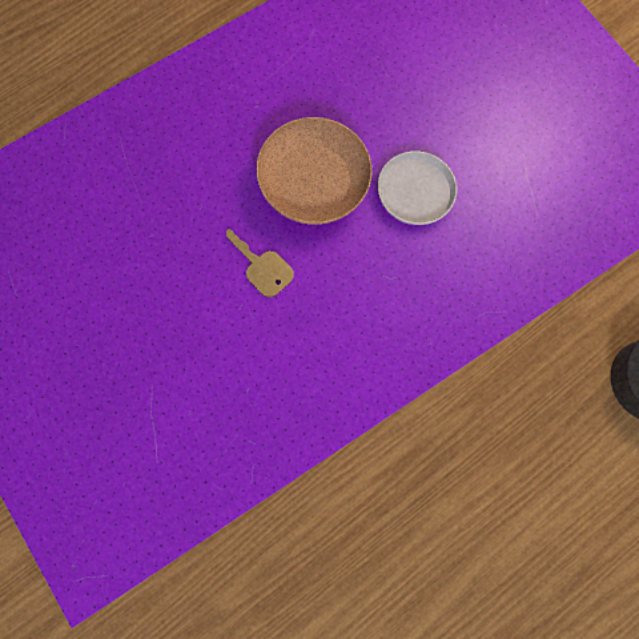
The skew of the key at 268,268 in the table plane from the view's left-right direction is 46°.
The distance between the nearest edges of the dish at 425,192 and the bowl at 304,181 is 1 cm.
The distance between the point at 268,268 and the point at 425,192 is 13 cm.
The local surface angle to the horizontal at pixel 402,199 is 0°.
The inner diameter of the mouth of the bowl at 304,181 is 8 cm.
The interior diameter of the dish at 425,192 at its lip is 5 cm.
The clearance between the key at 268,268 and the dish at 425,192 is 8 cm.
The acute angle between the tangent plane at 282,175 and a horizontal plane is 2°.
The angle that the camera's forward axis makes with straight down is 15°.
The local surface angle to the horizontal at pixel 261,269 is 0°.
